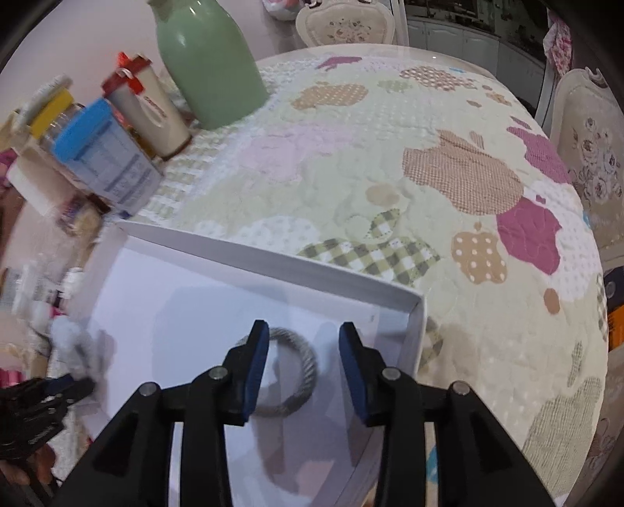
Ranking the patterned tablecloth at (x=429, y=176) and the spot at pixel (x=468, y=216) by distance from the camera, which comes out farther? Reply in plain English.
For the patterned tablecloth at (x=429, y=176) versus the spot at pixel (x=468, y=216), the deeper object is the patterned tablecloth at (x=429, y=176).
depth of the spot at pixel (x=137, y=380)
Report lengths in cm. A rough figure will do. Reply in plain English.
Along the camera's viewing axis, the spot at pixel (x=137, y=380) is 16 cm out.
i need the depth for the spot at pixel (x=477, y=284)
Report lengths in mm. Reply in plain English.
The camera is separated from the spot at pixel (x=477, y=284) by 128 mm.
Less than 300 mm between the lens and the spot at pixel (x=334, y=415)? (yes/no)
Yes.
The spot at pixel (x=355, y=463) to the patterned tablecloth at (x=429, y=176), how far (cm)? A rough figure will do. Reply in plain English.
The distance of the spot at pixel (x=355, y=463) from the patterned tablecloth at (x=429, y=176) is about 22 cm.
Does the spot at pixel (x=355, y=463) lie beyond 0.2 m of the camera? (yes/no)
No.
